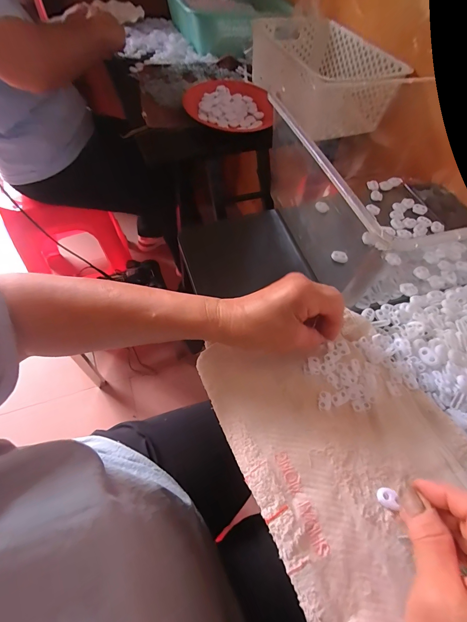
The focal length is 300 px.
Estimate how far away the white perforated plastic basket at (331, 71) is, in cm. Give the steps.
Endpoints: (252, 72), (411, 72)
True size ≈ 35.7 cm
Size in pixels = 411 - 252 = 159 px
Depth = focal length * true size / size in pixels = 300 * 35.7 / 159 = 67.4 cm
